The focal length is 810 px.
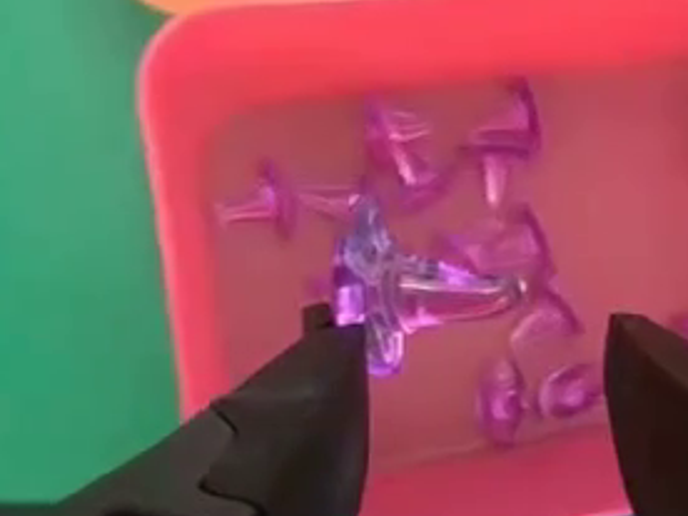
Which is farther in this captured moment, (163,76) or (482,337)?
(482,337)

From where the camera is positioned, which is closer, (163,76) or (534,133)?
(163,76)

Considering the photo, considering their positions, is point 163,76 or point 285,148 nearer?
point 163,76

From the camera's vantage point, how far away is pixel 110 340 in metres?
0.236

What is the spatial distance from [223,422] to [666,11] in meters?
0.195

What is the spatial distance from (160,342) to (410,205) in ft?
0.272

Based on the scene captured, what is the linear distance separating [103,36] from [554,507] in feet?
0.593

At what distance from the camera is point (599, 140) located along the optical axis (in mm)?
256

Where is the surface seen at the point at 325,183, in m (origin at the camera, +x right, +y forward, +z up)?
(-0.005, 0.245, 0.023)

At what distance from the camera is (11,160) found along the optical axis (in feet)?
0.777

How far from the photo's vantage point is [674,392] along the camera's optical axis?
0.082 meters

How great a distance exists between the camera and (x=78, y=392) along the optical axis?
0.234 m

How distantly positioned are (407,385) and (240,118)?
0.307 ft

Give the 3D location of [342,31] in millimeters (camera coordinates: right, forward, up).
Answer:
(0, 201, 57)

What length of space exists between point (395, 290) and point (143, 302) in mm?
73

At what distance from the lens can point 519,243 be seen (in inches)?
9.81

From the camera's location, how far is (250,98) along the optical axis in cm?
23.4

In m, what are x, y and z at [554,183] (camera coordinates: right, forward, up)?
(0.067, 0.253, 0.024)

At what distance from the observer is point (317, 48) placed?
20.8 centimetres

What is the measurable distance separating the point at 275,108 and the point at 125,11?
0.174 feet

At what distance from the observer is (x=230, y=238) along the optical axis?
24.1 centimetres
